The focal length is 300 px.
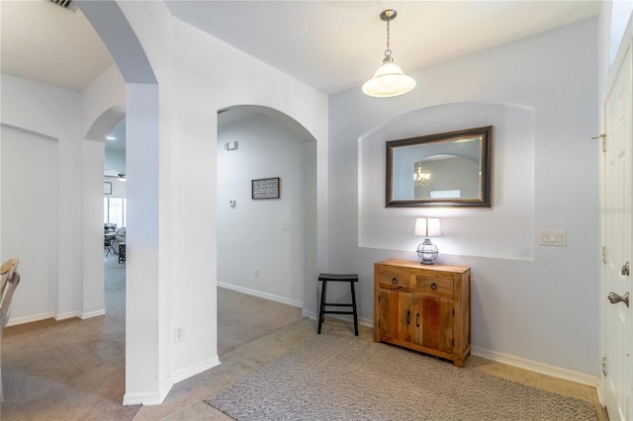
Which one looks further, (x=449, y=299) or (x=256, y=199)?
(x=256, y=199)

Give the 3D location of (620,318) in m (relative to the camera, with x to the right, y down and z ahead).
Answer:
(1.57, 0.56, 1.52)

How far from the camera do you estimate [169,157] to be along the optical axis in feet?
7.04

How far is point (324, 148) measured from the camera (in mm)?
3660

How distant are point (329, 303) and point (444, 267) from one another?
146cm

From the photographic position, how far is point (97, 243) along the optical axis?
369cm

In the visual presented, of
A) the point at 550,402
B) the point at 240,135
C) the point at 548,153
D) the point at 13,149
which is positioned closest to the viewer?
the point at 550,402

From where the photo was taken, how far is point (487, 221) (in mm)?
2688

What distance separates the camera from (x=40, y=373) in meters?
2.36

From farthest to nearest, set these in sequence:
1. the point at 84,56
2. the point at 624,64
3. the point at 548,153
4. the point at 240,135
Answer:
the point at 240,135
the point at 84,56
the point at 548,153
the point at 624,64

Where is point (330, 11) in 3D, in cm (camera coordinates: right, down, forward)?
(10, -145, 215)

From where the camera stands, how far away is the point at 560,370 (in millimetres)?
2311

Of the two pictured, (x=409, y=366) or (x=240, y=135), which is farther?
(x=240, y=135)

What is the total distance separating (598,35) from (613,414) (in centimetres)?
252

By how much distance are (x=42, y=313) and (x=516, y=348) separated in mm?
5144

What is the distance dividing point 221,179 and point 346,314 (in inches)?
124

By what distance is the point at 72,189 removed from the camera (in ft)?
12.1

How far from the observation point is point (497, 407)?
194cm

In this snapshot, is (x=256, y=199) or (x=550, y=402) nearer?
(x=550, y=402)

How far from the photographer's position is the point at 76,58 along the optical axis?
2.88 metres

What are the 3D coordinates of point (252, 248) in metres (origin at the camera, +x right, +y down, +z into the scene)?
(-0.99, 0.59, 4.61)

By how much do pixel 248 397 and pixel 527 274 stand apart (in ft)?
7.82

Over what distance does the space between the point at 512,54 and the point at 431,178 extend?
1215mm
